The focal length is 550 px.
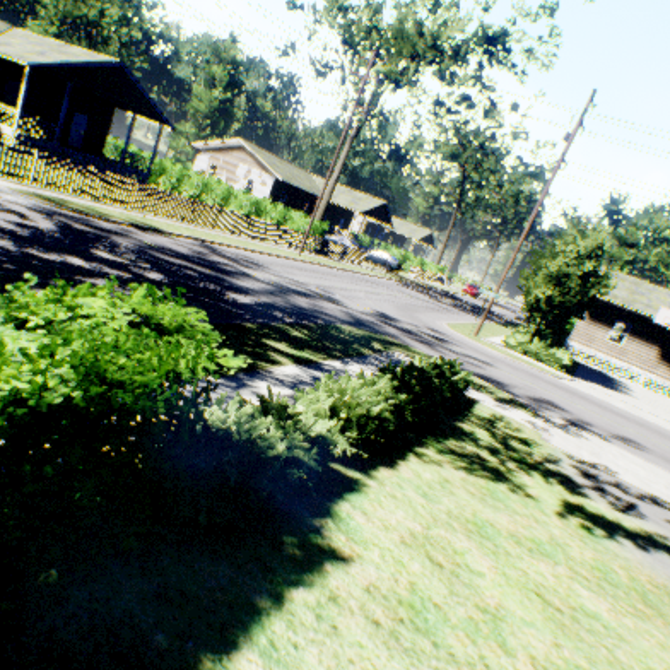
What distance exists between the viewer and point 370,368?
12738 mm

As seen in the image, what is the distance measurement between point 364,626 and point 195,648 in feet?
4.97

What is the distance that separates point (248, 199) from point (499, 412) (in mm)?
32811

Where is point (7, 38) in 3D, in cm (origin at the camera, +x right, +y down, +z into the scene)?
(-1966, -1768, 3232)

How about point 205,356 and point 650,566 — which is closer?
point 205,356

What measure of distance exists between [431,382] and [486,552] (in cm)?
409

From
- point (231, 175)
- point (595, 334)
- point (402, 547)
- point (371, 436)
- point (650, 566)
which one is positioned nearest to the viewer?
point (402, 547)

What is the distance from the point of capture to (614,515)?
9.81 m

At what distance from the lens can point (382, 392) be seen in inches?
319

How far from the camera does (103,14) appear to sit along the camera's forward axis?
7103 cm

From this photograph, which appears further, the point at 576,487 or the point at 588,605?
the point at 576,487

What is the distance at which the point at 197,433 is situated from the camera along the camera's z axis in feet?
16.3

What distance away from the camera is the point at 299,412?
19.8ft

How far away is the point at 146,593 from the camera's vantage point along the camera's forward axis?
3.74m

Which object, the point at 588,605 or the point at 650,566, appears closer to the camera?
the point at 588,605

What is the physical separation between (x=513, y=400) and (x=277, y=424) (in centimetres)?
1163

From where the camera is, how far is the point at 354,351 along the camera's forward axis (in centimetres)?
1382

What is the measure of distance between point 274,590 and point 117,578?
1.27 metres

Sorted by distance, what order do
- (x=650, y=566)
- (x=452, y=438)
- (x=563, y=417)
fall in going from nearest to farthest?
(x=650, y=566), (x=452, y=438), (x=563, y=417)

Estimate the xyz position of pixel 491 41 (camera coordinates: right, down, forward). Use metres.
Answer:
(9.80, -18.55, 37.11)

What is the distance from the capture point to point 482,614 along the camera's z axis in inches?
207

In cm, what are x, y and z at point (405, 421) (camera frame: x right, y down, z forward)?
(123, 156, 975)

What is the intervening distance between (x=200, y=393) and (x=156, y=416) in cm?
43
